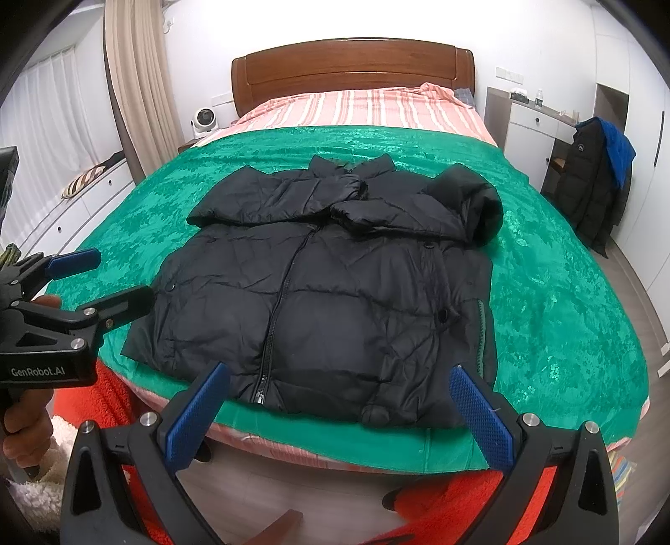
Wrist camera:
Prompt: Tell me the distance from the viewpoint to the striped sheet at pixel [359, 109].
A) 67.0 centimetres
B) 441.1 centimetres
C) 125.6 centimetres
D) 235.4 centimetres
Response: C

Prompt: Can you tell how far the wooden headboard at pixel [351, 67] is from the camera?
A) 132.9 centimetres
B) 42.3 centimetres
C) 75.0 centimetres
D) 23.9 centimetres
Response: A

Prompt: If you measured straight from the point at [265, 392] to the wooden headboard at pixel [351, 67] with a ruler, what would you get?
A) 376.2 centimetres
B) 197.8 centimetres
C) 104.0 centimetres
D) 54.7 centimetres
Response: B

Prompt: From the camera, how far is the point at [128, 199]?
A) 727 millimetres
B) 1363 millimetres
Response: A

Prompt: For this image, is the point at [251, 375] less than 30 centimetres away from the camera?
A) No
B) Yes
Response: B

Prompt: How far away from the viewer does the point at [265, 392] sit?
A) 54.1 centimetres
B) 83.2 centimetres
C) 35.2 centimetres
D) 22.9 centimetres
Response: D

